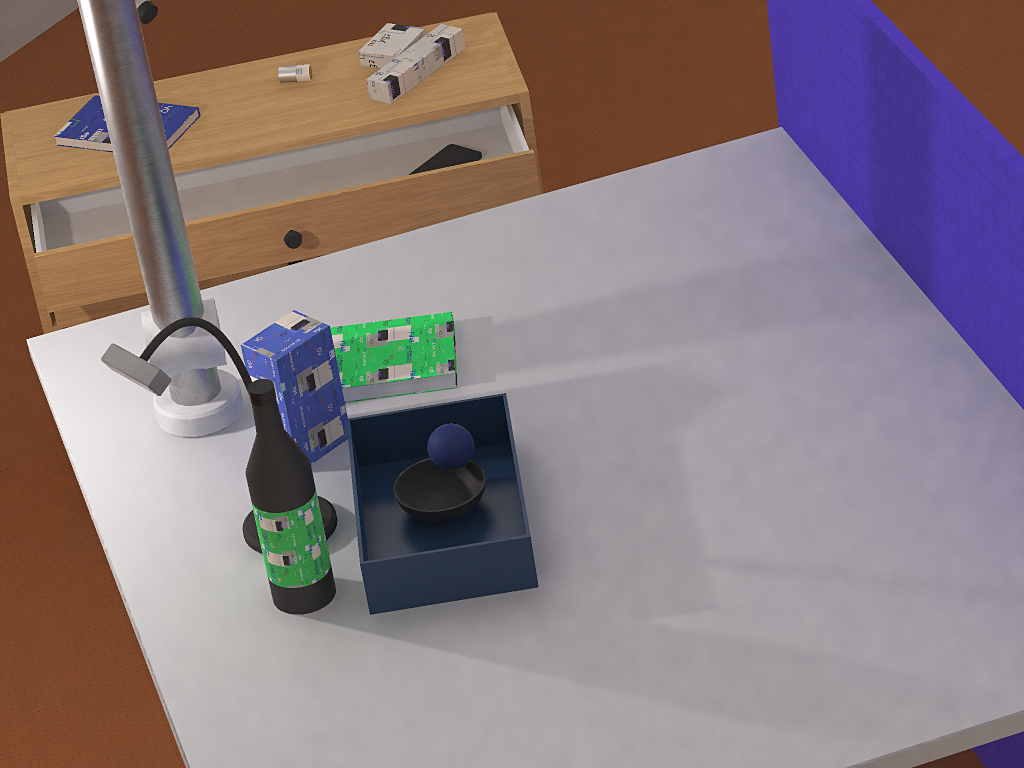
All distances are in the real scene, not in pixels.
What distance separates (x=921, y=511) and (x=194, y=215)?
5.359 ft

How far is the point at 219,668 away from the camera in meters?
3.716

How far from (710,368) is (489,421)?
1.004 ft

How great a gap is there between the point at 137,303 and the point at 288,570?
1379 mm

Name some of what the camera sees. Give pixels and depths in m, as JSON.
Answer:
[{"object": "bottle", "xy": [287, 511], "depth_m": 3.695}, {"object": "bowl", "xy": [439, 490], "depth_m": 3.936}]

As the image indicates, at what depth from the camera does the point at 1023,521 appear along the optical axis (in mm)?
3748

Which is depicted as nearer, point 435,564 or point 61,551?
point 435,564

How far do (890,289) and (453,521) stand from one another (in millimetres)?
700

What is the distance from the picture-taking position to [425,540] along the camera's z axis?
3863mm

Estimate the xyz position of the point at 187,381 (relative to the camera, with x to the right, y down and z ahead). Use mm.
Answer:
(-412, -3, 4087)

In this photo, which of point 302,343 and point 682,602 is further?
point 302,343

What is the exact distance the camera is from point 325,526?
3.887 meters

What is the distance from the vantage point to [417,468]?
12.912 feet

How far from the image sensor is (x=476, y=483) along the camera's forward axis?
391.6 centimetres

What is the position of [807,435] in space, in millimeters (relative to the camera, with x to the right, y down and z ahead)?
(362, 63, 3944)

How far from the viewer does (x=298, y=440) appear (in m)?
3.996

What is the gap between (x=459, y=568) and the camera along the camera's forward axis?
12.262 ft

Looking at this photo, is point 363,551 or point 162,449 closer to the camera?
point 363,551
